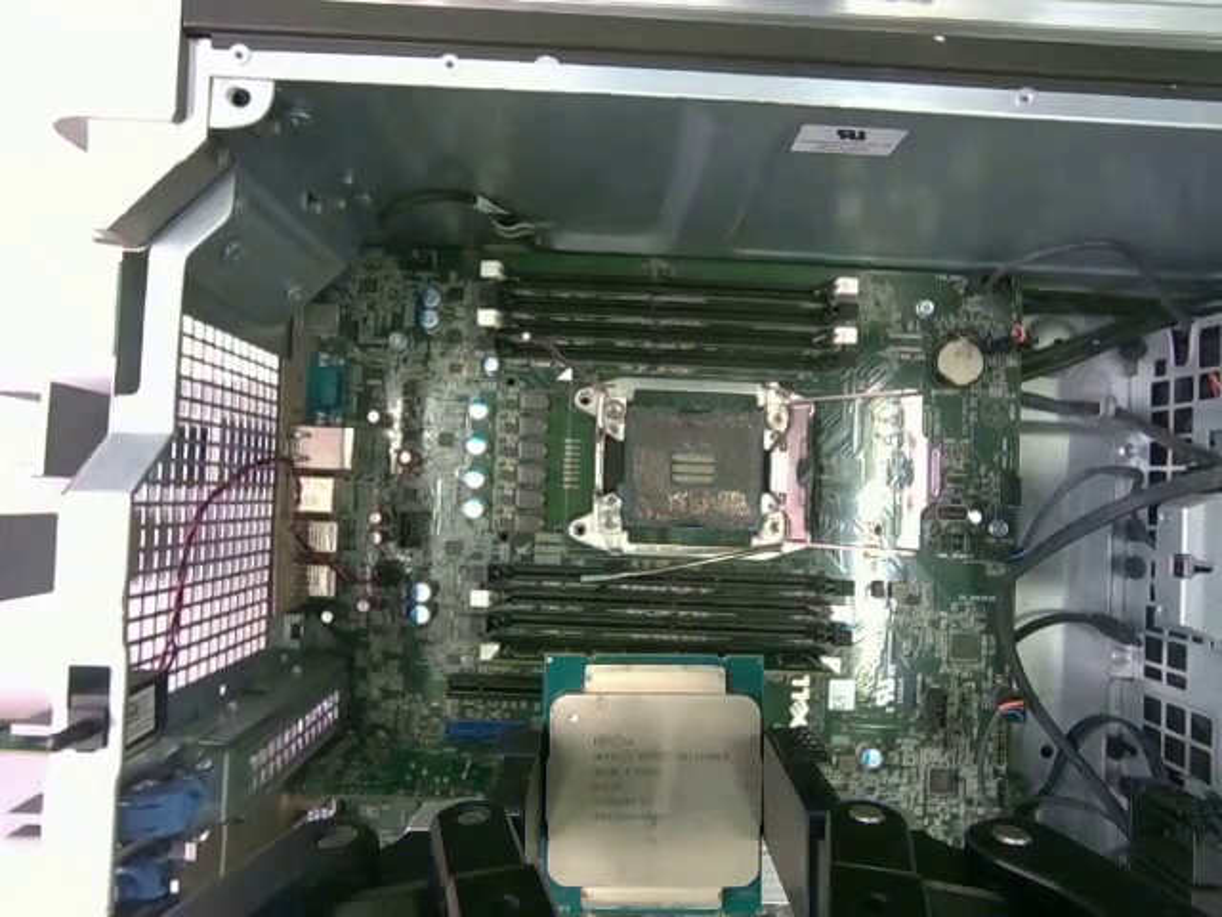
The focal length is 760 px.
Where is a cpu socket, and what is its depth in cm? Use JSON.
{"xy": [697, 459], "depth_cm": 32.5}
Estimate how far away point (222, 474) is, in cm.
24.6
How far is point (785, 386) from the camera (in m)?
0.327
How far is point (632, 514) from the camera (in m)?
0.322
